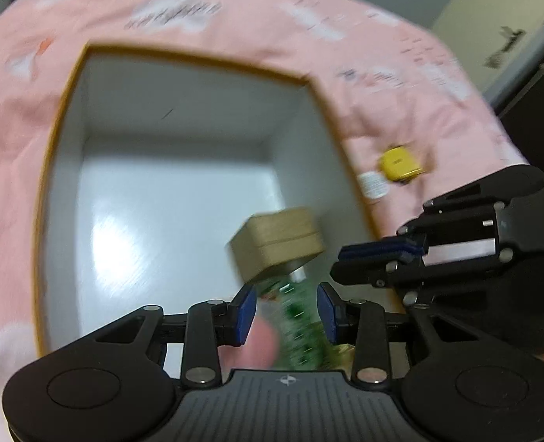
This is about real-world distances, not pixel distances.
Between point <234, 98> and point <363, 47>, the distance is six hundred two millimetres.
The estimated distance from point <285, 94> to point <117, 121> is one hundred sixty-five millimetres.
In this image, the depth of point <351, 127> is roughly three hundred ninety-one millimetres.
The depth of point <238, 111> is two hundred seventy-five millimetres.
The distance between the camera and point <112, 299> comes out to two hundred one millimetres.
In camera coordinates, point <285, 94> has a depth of two hundred sixty-seven millimetres.
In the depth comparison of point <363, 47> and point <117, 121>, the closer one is point <117, 121>.
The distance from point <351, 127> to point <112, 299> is three hundred sixty-three millimetres.
